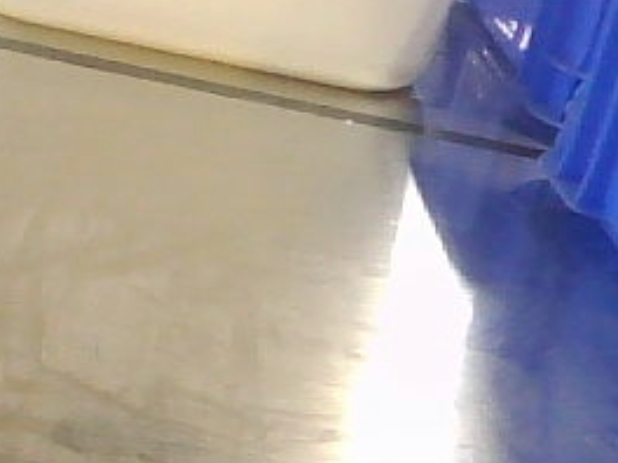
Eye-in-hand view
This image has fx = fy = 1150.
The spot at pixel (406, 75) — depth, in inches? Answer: about 21.4 inches
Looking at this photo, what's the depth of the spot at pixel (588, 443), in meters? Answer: about 0.293 meters
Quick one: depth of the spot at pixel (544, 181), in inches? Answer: about 19.0 inches
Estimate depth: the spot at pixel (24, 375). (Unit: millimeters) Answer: about 272 millimeters
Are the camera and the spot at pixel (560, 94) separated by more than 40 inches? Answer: nope
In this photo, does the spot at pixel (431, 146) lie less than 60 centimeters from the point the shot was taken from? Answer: yep
